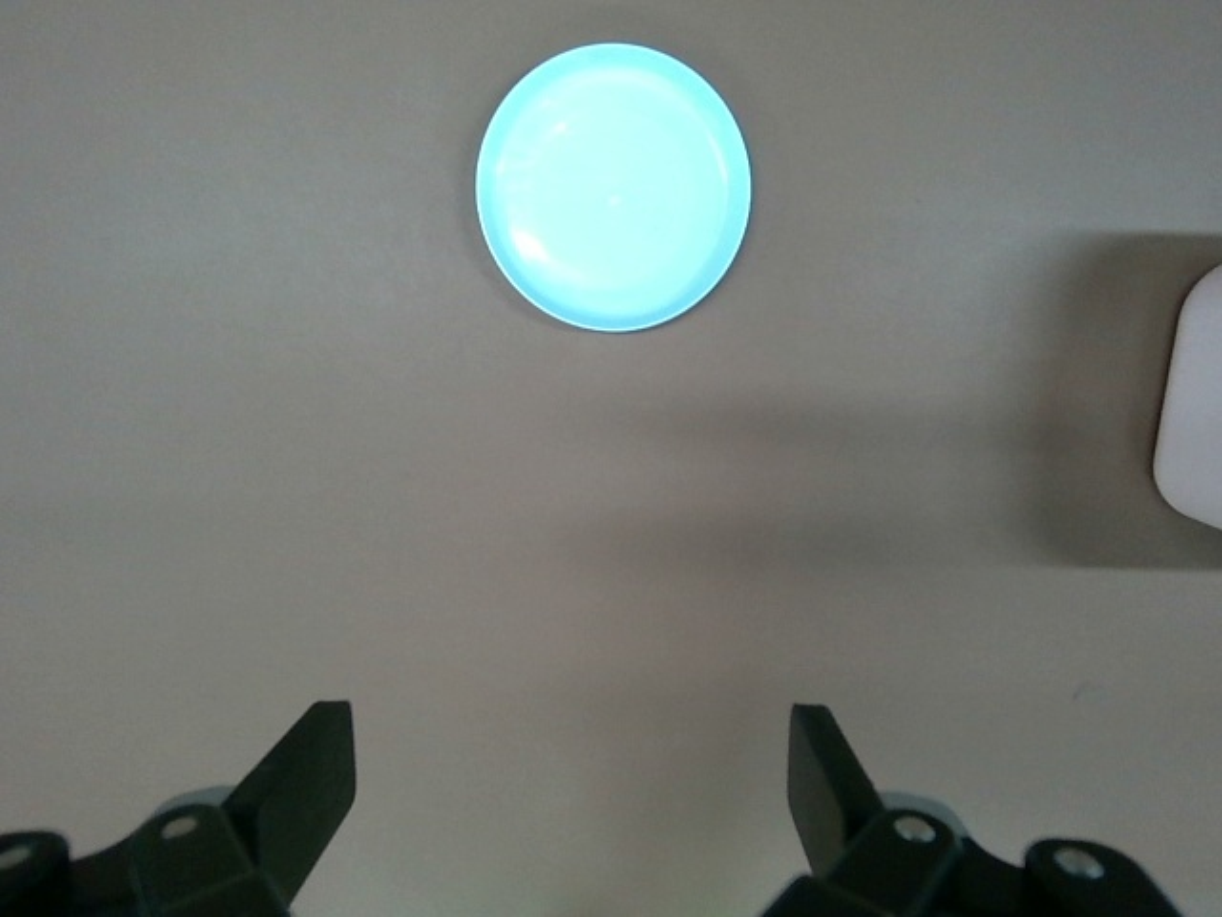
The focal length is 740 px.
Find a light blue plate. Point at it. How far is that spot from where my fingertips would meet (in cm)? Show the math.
Where the fingertips would meet: at (570, 746), depth ~ 16.4 cm
Light blue plate: at (613, 172), depth ~ 50.6 cm
Forward = object depth - fingertip depth = 50.6 - 16.4 = 34.2 cm
Right of the fingertips ~ 0.8 cm
Down from the fingertips ~ -26.4 cm
Straight-line distance = sqrt(forward**2 + right**2 + down**2) = sqrt(34.2**2 + 0.8**2 + (-26.4)**2) = 43.2 cm
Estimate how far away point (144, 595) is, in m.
0.550
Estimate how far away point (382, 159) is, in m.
0.501
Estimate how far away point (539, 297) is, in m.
0.512
